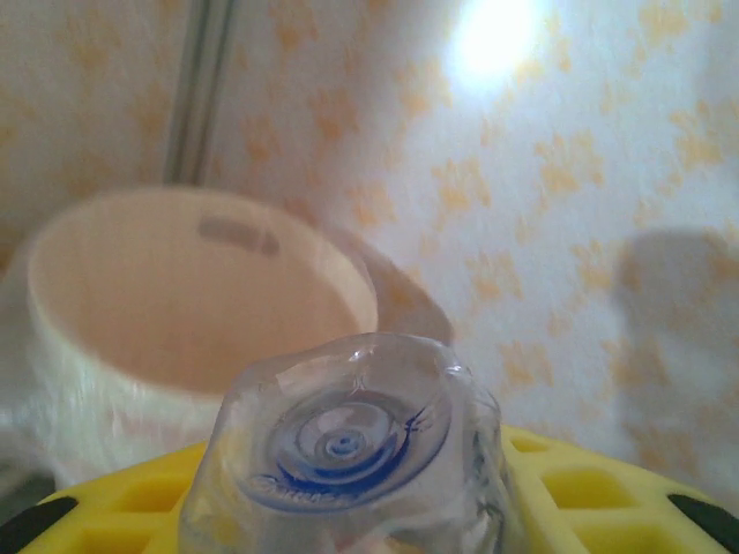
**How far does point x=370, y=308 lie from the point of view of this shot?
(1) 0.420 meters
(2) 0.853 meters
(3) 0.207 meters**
(1) 0.420 meters

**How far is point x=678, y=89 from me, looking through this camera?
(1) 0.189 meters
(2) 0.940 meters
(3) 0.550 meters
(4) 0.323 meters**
(4) 0.323 meters

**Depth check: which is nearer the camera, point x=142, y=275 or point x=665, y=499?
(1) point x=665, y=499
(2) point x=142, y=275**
(1) point x=665, y=499

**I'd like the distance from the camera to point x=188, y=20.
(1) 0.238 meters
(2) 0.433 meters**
(2) 0.433 meters

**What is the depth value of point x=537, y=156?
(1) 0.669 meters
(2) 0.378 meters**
(2) 0.378 meters

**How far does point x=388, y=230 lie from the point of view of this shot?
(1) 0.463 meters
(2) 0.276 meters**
(1) 0.463 meters

